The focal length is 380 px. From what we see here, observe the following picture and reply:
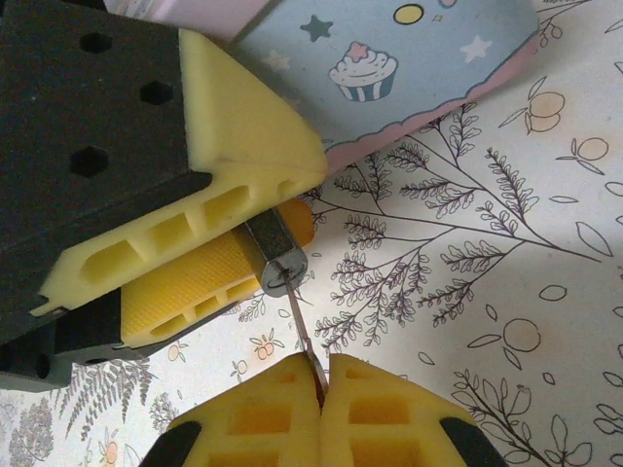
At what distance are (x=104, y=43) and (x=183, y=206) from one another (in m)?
0.04

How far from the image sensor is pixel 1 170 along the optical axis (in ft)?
0.18

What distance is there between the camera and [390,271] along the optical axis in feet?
0.43

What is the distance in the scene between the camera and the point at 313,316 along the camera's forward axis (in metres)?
0.14

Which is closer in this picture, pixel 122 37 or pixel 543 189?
pixel 122 37

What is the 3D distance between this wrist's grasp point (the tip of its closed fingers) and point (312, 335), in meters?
0.05

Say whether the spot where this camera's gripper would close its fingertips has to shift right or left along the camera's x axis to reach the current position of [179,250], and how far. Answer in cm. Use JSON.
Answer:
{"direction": "left", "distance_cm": 2.8}

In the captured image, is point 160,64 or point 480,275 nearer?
point 160,64

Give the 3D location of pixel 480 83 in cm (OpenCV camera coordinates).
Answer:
(4.8, -4.3, 10.8)

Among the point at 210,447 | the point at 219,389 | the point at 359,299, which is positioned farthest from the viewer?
the point at 219,389

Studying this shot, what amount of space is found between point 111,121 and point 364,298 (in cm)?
9.8

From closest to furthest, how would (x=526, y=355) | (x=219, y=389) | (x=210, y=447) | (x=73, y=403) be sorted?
1. (x=210, y=447)
2. (x=526, y=355)
3. (x=219, y=389)
4. (x=73, y=403)

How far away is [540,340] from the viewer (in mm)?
98

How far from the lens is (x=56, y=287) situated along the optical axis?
0.205 ft

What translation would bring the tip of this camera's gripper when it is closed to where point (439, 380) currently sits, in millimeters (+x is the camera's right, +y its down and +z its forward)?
(36, 8, 18)

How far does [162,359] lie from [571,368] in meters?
0.18

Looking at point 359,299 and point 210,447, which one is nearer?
point 210,447

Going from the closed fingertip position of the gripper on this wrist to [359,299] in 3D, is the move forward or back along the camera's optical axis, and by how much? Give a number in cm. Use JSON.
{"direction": "forward", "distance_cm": 4.2}

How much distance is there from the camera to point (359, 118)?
0.369ft

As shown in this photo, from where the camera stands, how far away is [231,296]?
0.11m

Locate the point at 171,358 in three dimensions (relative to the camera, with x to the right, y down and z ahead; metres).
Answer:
(-0.072, 0.064, 0.192)

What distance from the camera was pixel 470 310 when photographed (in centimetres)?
11.1

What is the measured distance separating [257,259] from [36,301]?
0.132 feet

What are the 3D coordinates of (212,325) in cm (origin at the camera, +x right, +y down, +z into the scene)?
(-4.8, 4.4, 18.0)

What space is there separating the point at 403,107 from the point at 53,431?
0.959 ft

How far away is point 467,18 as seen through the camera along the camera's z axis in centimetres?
8.8

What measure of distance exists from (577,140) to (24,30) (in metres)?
0.13
